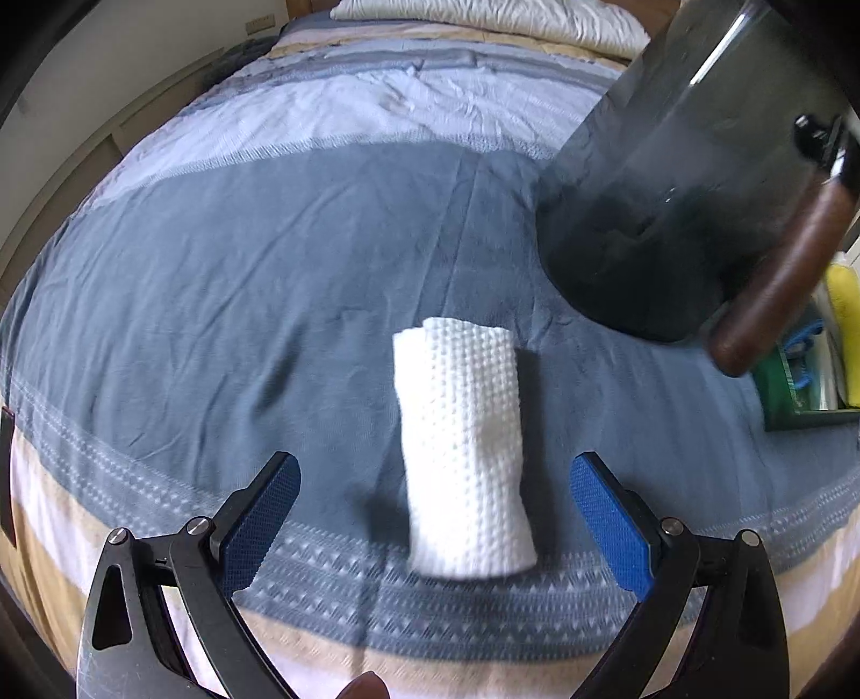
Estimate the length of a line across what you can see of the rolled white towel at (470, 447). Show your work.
Actual span ≈ 4.5 cm
Edges: (402, 453), (522, 443)
Span in pixels = sqrt((522 - 402)^2 + (453 - 443)^2) = 120 px
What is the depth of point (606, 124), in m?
0.12
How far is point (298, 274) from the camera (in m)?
0.17
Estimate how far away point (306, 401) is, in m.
0.14
